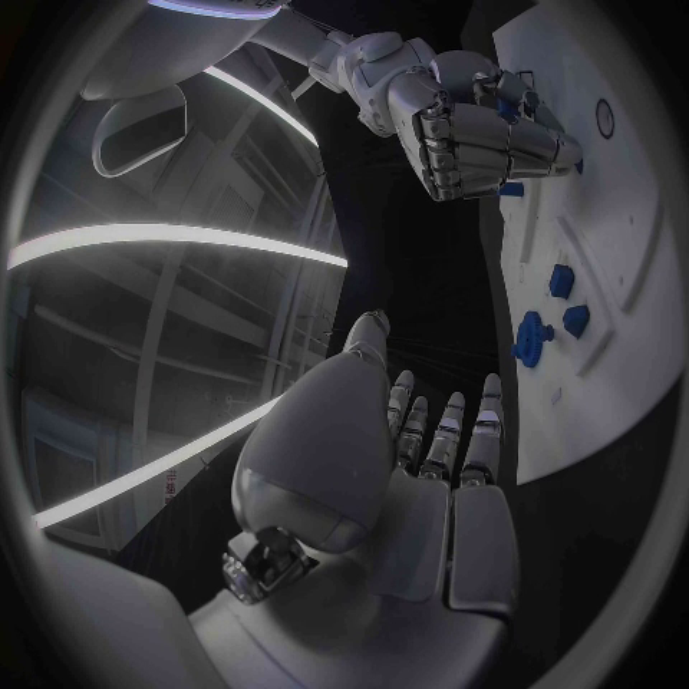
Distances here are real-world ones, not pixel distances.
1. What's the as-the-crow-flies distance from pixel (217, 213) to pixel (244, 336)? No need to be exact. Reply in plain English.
distance from pixel (217, 213) to pixel (244, 336) is roughly 1.3 m
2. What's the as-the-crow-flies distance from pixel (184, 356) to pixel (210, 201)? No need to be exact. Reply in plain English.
distance from pixel (184, 356) to pixel (210, 201) is roughly 1.4 m
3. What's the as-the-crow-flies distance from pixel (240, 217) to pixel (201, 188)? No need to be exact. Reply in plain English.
distance from pixel (240, 217) to pixel (201, 188) is roughly 0.6 m
